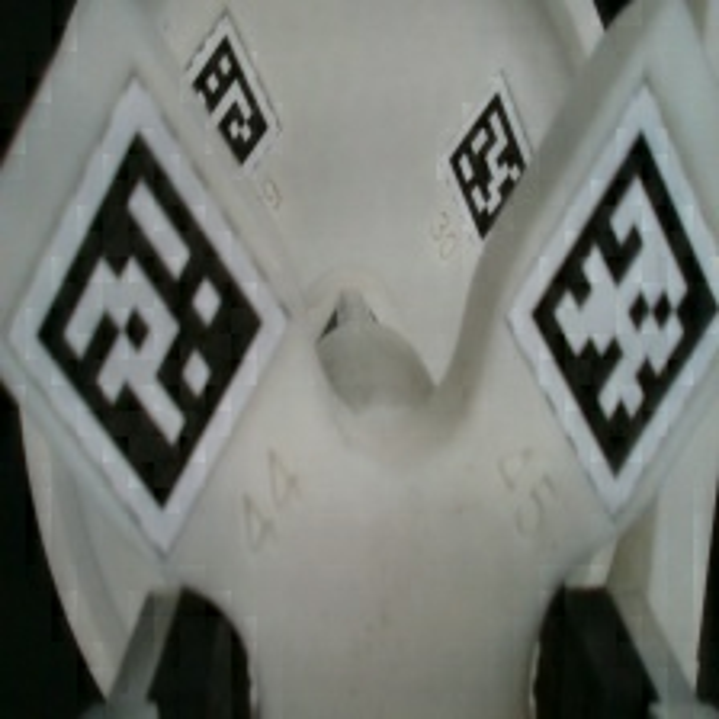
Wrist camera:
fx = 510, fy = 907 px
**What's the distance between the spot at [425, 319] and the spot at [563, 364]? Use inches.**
3.6

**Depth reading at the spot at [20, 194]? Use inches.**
2.0

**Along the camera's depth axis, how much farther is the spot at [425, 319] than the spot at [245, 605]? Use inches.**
3.6

